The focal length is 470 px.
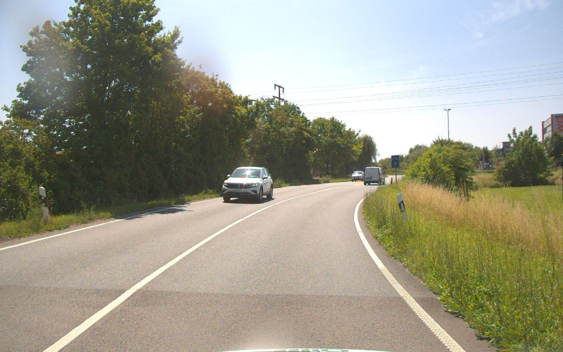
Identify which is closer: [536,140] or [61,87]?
[61,87]

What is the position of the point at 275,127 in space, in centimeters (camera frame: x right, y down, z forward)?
(-108, -445, 4829)

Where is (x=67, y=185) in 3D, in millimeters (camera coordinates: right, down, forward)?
(-7429, 390, 16124)

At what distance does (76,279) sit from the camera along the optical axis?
21.8 feet

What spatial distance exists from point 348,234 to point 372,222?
1671 millimetres

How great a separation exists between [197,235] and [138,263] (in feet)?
11.2

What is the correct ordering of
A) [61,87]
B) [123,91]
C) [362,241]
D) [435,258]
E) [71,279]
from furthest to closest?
[123,91] > [61,87] > [362,241] > [435,258] > [71,279]

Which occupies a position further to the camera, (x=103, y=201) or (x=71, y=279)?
(x=103, y=201)

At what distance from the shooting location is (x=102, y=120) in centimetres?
1935

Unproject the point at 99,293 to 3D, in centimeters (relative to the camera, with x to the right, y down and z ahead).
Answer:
(-232, 143, 589)

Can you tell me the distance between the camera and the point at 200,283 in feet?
22.0

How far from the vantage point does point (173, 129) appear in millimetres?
25926

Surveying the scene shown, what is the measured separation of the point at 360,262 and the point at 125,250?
4465 millimetres

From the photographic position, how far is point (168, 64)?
64.7ft

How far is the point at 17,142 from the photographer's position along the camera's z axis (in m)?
14.0

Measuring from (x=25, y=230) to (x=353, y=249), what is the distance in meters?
7.29

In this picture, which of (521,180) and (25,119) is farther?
(521,180)

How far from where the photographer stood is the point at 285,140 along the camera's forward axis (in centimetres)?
4850

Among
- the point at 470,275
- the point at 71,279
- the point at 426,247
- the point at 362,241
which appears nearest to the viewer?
the point at 470,275

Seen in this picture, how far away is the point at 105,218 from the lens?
14.0 m

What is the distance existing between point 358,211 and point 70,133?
1135cm

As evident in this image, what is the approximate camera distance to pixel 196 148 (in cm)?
2876

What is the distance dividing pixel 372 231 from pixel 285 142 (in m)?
36.5
